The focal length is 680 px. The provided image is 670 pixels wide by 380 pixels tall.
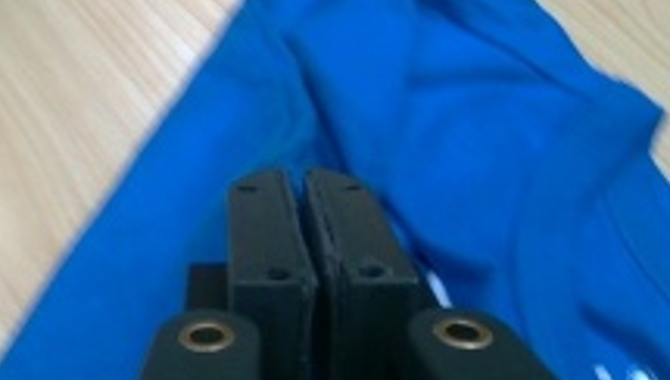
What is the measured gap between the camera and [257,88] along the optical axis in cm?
19.7

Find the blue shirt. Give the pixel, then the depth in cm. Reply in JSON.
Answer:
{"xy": [493, 116], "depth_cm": 20.4}

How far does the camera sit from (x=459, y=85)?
20.3 cm

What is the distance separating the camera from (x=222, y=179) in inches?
7.13

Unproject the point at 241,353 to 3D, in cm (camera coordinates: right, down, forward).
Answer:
(-0.9, 1.6, 6.7)

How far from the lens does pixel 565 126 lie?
0.21m

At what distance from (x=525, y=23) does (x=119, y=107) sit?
0.12m

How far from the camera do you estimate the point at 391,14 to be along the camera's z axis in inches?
8.03

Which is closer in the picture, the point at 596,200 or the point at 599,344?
the point at 599,344

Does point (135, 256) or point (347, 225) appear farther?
point (135, 256)

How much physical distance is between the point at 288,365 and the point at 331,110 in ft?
0.40

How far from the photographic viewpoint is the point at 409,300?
0.258 feet

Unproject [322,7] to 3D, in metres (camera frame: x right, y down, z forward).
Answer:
(-0.004, -0.057, 0.213)

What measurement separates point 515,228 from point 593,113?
0.04 meters

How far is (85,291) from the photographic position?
16.2 cm

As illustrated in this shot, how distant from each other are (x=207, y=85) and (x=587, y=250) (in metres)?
0.12

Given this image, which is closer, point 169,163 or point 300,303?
point 300,303

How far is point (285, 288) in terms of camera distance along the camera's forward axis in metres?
0.08
